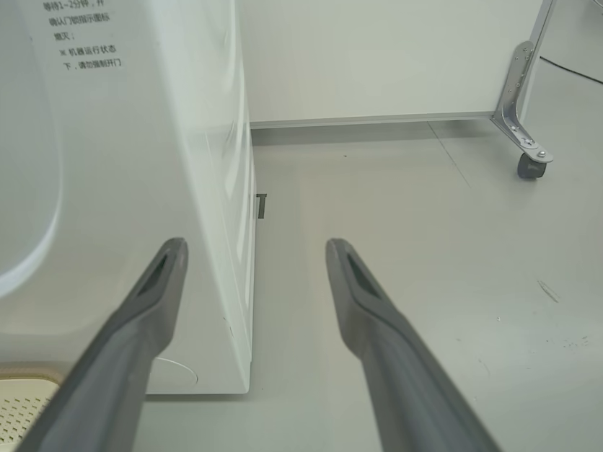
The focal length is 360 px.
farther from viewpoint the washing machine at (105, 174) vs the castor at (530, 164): The castor
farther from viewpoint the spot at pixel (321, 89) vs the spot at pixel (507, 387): The spot at pixel (321, 89)
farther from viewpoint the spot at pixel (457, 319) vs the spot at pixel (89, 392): The spot at pixel (457, 319)
